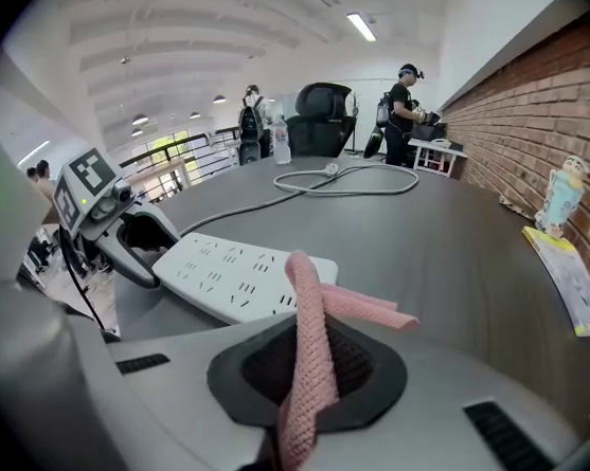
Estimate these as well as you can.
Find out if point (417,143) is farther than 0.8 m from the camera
Yes
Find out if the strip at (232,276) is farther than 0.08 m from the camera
Yes
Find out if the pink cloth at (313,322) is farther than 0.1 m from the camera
No
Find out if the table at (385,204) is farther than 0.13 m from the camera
Yes
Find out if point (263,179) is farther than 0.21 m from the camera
Yes
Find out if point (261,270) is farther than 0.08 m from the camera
Yes
